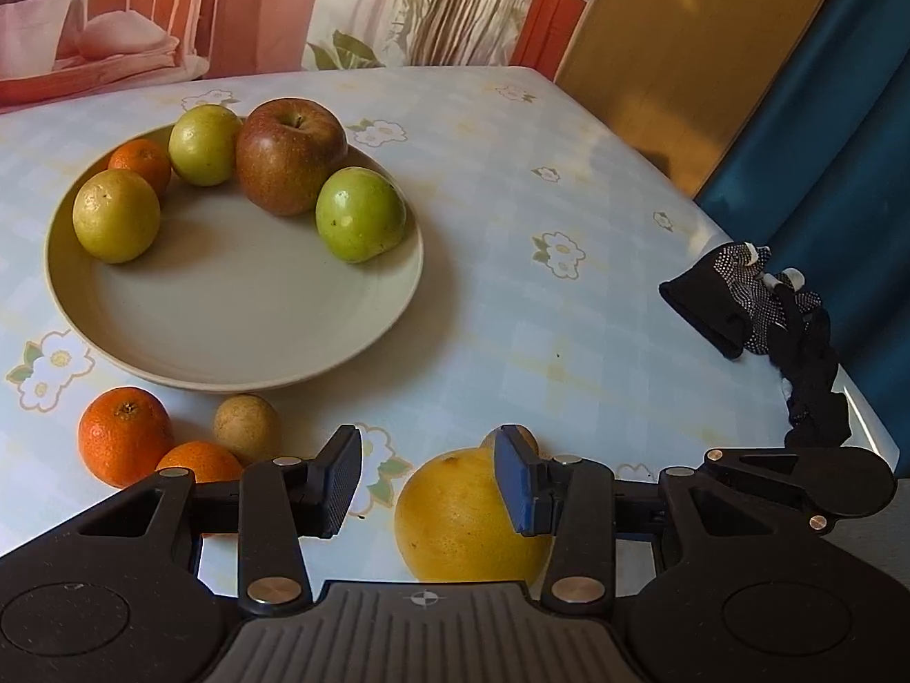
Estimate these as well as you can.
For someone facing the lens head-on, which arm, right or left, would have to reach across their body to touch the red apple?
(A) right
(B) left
B
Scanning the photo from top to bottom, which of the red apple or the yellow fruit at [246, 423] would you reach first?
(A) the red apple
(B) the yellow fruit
A
